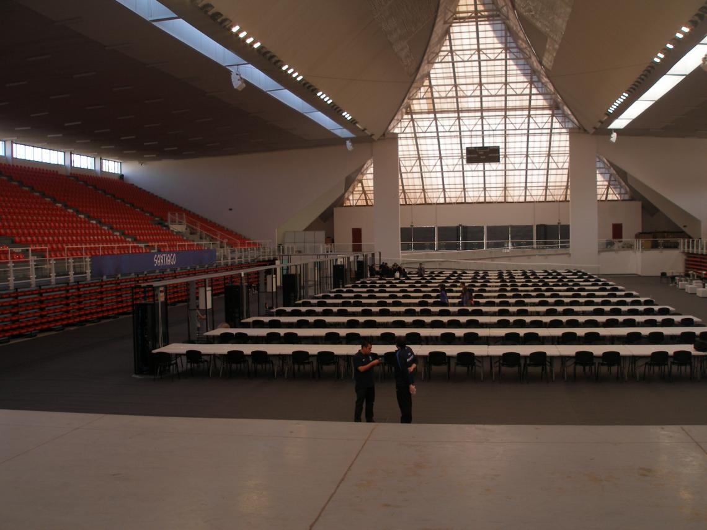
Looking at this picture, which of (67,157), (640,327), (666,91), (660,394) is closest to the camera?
(660,394)

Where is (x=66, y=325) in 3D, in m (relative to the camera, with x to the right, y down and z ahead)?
(-9.65, 2.02, 21.44)

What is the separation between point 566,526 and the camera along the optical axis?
422 centimetres

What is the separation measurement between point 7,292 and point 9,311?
3.20ft

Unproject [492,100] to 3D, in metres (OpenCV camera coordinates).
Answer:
(10.43, -12.31, 47.81)

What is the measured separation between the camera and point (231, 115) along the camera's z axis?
95.2 feet

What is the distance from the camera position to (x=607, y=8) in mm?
19734

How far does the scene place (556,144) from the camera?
50.6 meters

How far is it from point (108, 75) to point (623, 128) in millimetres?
28433

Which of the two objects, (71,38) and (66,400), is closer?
(66,400)

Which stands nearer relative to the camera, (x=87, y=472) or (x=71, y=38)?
(x=87, y=472)

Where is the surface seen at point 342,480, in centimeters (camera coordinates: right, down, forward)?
(-9, 174, 513)

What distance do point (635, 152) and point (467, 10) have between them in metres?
13.8

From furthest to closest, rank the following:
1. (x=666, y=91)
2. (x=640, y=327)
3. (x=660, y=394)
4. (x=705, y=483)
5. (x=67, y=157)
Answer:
(x=67, y=157), (x=666, y=91), (x=640, y=327), (x=660, y=394), (x=705, y=483)

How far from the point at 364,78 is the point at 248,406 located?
66.6 ft

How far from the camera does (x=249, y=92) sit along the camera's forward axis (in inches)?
979

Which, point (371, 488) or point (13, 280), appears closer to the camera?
point (371, 488)

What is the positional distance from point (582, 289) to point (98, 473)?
22291 mm

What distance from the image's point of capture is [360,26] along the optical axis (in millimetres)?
22000

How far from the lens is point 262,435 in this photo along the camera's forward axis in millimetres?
6418

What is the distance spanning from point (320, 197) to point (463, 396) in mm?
32961

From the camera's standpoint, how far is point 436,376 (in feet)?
43.2

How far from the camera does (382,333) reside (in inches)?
587
